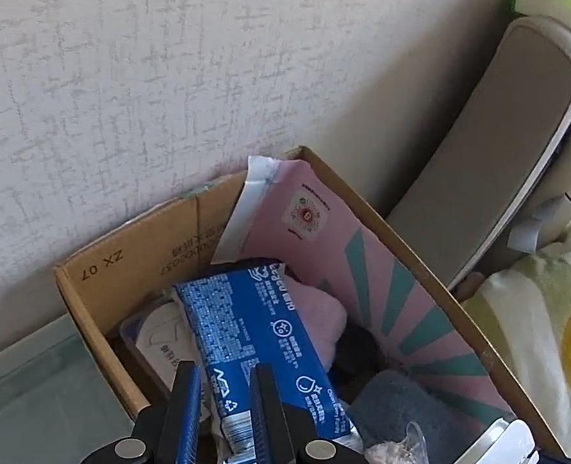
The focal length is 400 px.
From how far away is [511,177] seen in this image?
33.0 cm

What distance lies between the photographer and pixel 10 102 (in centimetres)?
11.0

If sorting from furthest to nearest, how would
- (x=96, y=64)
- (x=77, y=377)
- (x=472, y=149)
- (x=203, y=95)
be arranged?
(x=472, y=149) → (x=77, y=377) → (x=203, y=95) → (x=96, y=64)

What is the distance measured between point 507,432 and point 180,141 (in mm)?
241

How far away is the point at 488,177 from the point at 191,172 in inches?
11.17

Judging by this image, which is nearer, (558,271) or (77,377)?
(77,377)

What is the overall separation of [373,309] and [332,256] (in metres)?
0.044

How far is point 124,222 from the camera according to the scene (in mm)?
204

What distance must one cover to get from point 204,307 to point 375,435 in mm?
118

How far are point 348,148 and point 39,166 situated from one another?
9.97 inches

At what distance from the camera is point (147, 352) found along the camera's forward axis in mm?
218

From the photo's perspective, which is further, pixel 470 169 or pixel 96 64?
pixel 470 169

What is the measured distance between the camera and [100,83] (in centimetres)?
13.6

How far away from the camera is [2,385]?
7.96 inches

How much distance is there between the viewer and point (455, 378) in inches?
8.43

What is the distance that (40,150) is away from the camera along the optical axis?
0.135 m

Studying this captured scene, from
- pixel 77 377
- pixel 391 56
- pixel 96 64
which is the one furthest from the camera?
pixel 391 56

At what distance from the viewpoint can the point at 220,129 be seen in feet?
0.689

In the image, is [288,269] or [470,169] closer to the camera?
[288,269]

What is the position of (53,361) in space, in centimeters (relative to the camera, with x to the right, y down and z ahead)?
(-15.9, 8.7, 22.8)

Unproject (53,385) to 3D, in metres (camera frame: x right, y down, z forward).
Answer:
(-0.157, 0.103, 0.222)

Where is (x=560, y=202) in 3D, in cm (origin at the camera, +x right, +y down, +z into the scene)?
(37.6, -5.4, 44.3)

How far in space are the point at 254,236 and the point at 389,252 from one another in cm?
9.9
